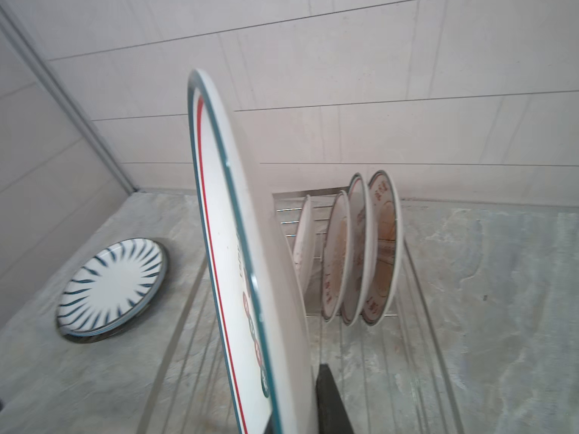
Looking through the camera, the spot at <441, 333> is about 14 inches away.
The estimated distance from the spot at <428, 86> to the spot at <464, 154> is 6 inches.
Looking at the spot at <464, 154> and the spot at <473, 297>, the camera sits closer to the spot at <473, 297>.
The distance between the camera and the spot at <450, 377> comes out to 13 inches.
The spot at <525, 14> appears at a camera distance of 14 inches.
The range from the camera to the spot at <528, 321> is 14 inches.
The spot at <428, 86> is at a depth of 17 inches.
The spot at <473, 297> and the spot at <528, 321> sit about 3 inches from each other.
